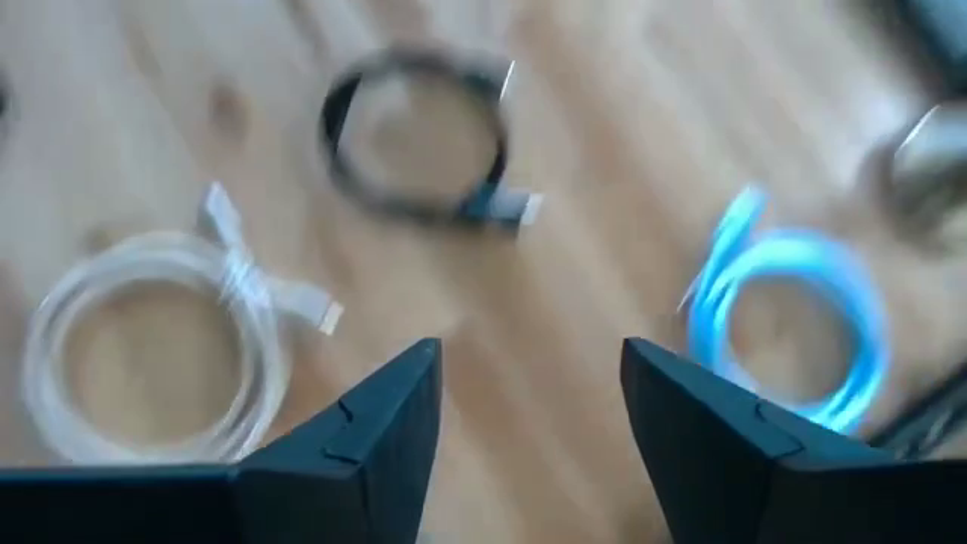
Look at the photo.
- TCP advance needed to reach the blue coil near (793, 316): 0.210 m
- sideways alignment to the blue coil near (793, 316): Right 0.199 m
